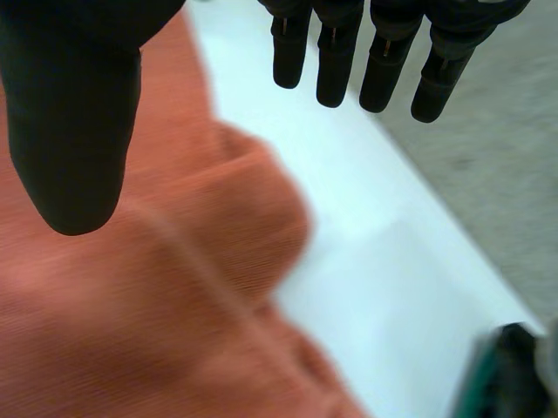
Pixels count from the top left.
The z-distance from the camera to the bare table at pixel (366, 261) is 38 centimeters.
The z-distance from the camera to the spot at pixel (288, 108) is 48 centimeters.
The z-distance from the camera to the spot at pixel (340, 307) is 32 centimeters.
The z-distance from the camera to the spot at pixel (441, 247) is 51 centimeters.
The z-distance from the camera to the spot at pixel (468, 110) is 58 centimeters.
